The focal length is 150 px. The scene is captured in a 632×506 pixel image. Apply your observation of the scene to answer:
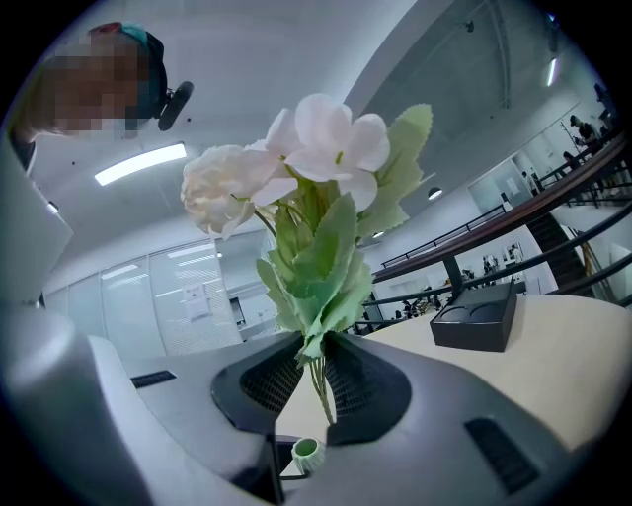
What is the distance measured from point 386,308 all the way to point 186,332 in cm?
637.0

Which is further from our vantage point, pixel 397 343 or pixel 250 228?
pixel 250 228

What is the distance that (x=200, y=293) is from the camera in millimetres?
1772

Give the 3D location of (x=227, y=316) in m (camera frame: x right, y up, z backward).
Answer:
(-1.240, -0.876, -1.821)

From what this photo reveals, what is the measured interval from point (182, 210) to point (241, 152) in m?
2.970

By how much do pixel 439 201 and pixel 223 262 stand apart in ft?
22.701

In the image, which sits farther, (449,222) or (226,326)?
(449,222)

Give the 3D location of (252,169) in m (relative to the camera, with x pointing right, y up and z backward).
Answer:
(-0.044, 0.058, -0.090)

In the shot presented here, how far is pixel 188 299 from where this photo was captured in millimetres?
1663

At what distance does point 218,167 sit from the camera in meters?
0.088

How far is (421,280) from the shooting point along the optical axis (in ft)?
16.774

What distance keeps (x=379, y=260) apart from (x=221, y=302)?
6.162 meters

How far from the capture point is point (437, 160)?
3195 millimetres

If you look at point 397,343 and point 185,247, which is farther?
point 185,247

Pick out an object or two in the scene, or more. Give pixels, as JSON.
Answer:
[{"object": "thin stems", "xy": [318, 380]}]

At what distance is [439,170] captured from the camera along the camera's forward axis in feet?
11.204

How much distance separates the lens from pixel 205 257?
6.450 feet

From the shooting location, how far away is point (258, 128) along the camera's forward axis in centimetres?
192.9
